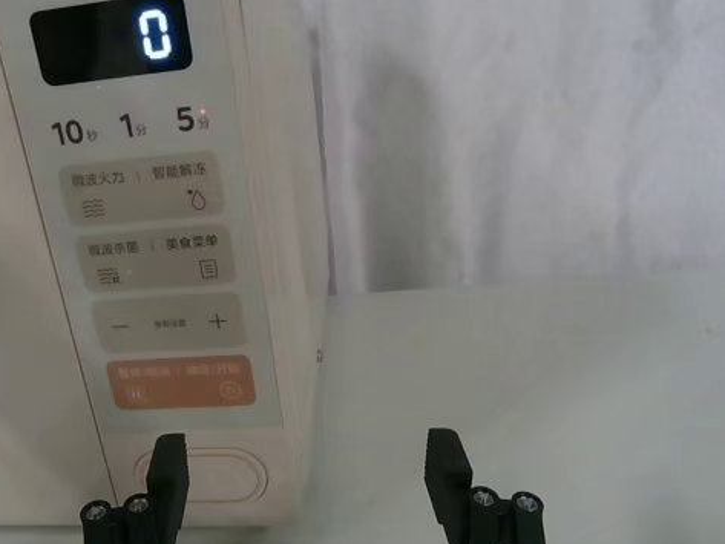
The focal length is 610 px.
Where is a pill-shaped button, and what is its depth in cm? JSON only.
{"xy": [210, 472], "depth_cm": 25.2}
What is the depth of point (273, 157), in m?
0.234
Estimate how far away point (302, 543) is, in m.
0.269
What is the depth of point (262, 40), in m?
0.232
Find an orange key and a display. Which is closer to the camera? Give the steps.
Orange key: pixel (183, 380), depth: about 23.7 cm
Display: pixel (112, 39), depth: about 19.4 cm
Compare the depths: 19.4 < 23.7
Answer: display
